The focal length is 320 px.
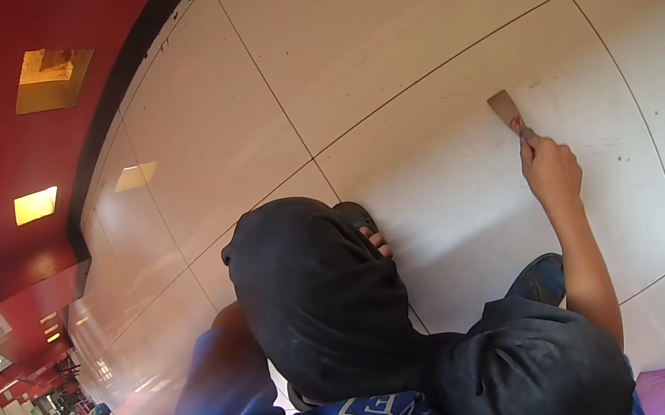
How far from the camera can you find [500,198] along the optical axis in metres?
0.50

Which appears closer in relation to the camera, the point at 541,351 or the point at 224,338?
the point at 541,351

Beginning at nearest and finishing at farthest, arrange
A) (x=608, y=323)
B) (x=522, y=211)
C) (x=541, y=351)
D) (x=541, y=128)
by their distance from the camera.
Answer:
(x=541, y=351), (x=608, y=323), (x=541, y=128), (x=522, y=211)

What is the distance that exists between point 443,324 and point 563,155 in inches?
16.73

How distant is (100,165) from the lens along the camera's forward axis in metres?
1.12

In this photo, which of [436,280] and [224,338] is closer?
[224,338]

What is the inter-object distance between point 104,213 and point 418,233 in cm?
146.3

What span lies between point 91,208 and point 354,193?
1.45 metres

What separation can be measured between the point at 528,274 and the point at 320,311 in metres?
0.44

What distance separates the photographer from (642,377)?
0.41 m

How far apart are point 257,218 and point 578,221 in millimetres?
376

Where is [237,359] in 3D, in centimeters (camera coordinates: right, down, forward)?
(-12.0, 18.1, 33.5)

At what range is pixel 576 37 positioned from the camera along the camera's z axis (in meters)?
0.36

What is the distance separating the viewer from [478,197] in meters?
0.51

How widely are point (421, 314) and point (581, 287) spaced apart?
14.70 inches

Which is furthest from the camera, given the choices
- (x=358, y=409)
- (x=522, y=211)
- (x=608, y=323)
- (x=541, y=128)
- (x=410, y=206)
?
(x=410, y=206)

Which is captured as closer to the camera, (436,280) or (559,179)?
(559,179)

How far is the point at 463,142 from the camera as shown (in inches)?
19.73

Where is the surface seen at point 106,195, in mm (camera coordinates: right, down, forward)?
(-1055, -51, 1185)

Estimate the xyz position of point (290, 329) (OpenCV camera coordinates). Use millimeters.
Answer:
(-38, 103, 255)

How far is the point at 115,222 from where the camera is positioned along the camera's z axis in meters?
1.28

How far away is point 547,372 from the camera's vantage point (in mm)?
160

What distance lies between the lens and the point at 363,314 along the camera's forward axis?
27.5 centimetres
